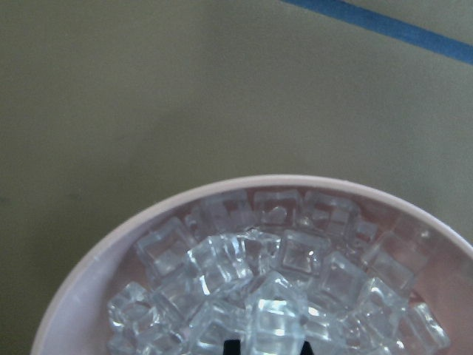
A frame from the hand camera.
Q1. What's the grasp width for the ice located at column 276, row 208? Give it in cm.
A1. approximately 2.3 cm

Q2. Distance of the ice located at column 276, row 208 from the lens? Give it in cm.
A2. approximately 17.4 cm

